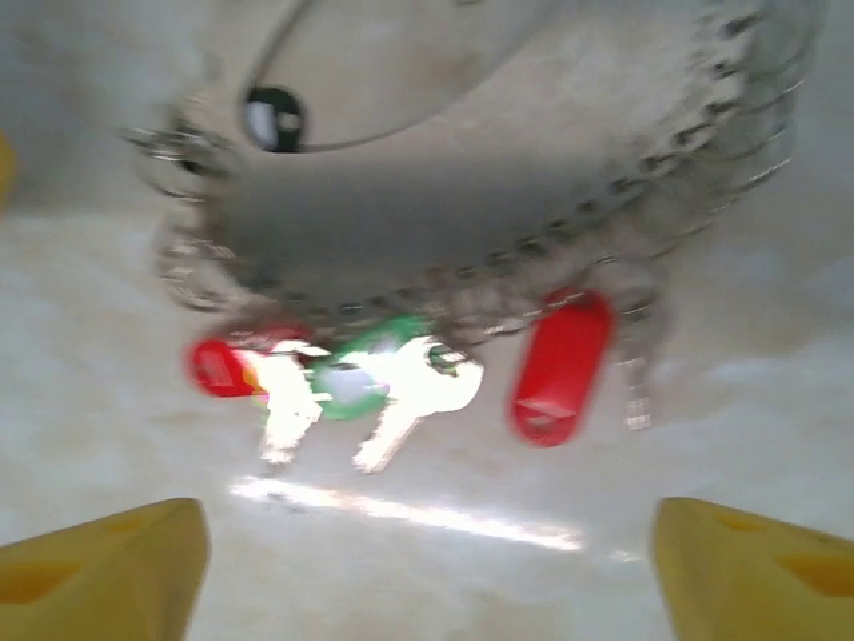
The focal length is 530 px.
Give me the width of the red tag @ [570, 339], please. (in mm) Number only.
20
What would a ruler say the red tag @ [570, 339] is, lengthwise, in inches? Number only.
1.7
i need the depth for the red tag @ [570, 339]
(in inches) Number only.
5.8
